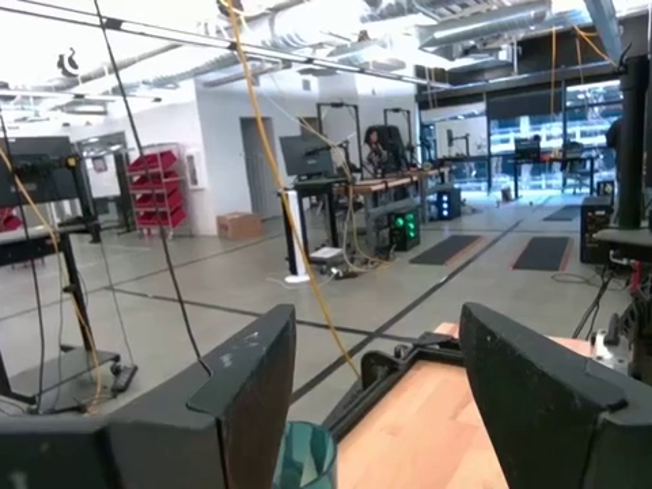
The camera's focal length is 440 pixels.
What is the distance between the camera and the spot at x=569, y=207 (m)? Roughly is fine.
Roughly 6.12m.
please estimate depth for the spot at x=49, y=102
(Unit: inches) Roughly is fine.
Estimated at 240in.
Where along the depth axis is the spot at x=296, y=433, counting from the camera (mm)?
It's about 388mm away.
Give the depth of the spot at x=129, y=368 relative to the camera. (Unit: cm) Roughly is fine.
Close to 288cm.
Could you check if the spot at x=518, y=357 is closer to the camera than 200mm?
Yep.
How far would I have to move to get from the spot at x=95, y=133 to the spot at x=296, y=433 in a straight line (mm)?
It's about 7167mm.
